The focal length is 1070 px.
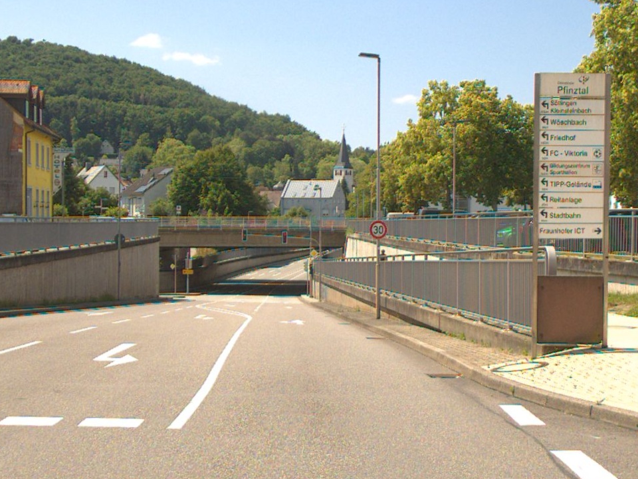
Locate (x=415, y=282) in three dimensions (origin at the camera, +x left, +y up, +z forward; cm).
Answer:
(-265, -112, 2938)

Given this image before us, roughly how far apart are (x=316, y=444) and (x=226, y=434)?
0.97 meters

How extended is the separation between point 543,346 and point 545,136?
109 inches

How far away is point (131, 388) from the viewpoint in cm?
1248

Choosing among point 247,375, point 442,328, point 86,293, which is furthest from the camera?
point 86,293

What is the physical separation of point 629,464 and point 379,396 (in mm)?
4466

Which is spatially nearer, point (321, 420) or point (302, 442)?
point (302, 442)

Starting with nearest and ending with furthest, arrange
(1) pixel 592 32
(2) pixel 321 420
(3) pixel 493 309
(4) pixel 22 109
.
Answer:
(2) pixel 321 420, (3) pixel 493 309, (1) pixel 592 32, (4) pixel 22 109

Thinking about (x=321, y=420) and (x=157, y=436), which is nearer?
(x=157, y=436)

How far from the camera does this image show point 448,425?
396 inches

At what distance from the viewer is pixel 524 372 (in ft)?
43.4

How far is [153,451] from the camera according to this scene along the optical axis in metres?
8.29

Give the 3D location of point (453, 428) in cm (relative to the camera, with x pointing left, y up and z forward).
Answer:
(-123, -164, 981)

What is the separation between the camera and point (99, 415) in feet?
33.5

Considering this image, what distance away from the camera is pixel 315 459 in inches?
317

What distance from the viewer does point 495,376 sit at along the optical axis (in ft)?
43.7

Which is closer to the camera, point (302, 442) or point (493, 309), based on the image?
point (302, 442)

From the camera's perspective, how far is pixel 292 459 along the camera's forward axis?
8.09 meters

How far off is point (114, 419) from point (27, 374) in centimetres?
415

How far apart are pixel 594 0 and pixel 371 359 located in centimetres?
2100

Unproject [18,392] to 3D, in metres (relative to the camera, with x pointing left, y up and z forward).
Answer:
(3.28, -1.60, 11.79)

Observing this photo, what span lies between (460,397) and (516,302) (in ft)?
17.4

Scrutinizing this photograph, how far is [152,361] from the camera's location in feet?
52.7
